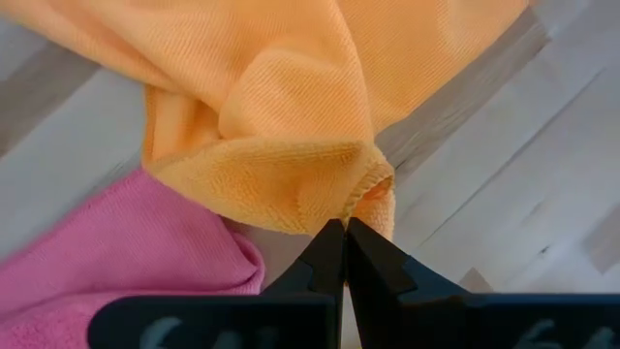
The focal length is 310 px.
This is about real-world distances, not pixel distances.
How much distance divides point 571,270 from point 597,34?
0.177m

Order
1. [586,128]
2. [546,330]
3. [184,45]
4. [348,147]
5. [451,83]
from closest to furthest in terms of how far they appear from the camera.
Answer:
1. [546,330]
2. [348,147]
3. [184,45]
4. [451,83]
5. [586,128]

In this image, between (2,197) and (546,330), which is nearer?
(546,330)

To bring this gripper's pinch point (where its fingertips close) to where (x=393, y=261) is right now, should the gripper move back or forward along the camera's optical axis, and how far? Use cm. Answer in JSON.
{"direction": "back", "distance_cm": 3.8}

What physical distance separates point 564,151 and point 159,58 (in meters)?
0.279

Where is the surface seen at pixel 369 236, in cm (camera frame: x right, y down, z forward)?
(1.6, 1.6, 8.9)

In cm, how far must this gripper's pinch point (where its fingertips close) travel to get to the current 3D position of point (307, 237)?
10.2

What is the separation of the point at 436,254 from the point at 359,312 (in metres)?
0.160

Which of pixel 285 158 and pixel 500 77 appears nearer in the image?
pixel 285 158

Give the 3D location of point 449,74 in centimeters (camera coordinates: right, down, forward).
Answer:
(9.0, -6.8, 20.5)

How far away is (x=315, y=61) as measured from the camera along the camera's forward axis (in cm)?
16.9

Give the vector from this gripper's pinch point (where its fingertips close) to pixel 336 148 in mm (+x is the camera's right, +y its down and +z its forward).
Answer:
(-1, -31, 17)

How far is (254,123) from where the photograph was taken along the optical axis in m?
0.160

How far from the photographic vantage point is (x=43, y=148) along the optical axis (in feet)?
0.582

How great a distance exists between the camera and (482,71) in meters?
0.212

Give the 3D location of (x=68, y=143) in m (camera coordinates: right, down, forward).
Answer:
(-0.141, -0.020, 0.179)

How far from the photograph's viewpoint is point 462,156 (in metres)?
0.218

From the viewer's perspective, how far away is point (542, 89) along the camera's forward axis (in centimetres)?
22.0

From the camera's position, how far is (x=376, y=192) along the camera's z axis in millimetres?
120

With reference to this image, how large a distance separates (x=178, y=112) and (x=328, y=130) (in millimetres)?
86

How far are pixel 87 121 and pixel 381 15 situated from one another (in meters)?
0.185

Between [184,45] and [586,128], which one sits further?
[586,128]

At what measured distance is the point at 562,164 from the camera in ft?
0.757

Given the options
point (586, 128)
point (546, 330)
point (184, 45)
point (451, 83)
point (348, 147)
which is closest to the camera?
point (546, 330)

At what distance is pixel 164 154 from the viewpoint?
0.568 feet

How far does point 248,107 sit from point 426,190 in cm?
13.3

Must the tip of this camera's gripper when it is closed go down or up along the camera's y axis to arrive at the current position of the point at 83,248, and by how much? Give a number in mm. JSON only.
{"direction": "down", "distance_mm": 22}
